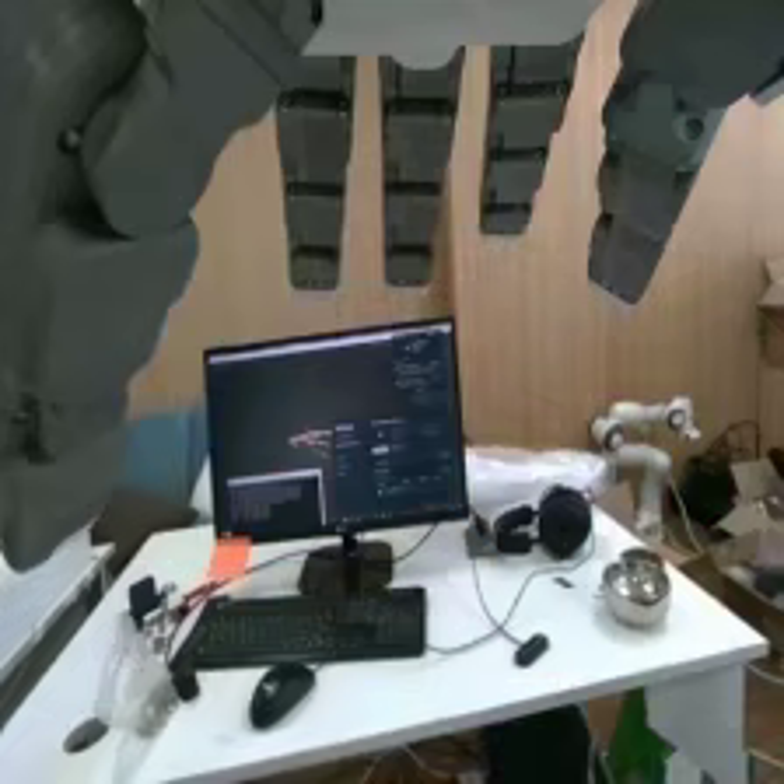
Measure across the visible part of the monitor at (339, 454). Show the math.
Physical size ≈ 53.8 cm
Edges: (211, 464), (462, 446)
Apparent size = √((462 − 211)² + (464 − 446)²) = 252 px
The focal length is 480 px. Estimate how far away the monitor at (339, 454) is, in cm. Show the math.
Depth = focal length × physical size / apparent size = 480 × 53.8 / 252 = 102.5 cm
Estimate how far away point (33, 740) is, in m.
0.724
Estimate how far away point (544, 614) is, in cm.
86.6
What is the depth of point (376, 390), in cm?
102.2
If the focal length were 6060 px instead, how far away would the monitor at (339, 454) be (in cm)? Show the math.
Depth = focal length × physical size / apparent size = 6060 × 53.8 / 252 = 1293.8 cm
